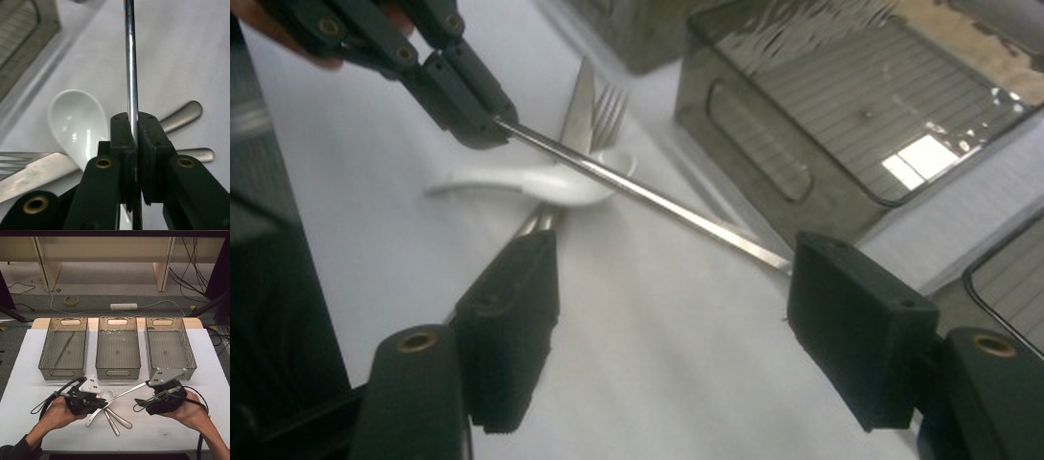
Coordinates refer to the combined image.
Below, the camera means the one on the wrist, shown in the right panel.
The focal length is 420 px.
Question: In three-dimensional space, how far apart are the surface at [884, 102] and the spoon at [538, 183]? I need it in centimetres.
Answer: approximately 27.2 centimetres

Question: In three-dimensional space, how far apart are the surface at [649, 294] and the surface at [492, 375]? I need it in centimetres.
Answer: approximately 17.1 centimetres

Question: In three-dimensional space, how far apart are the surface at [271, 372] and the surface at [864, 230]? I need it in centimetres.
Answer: approximately 34.4 centimetres

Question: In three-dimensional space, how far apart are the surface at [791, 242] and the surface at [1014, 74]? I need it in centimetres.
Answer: approximately 25.5 centimetres

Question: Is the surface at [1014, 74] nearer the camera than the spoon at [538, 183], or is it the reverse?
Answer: the spoon at [538, 183]

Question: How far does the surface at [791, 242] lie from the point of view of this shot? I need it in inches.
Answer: approximately 9.9 inches

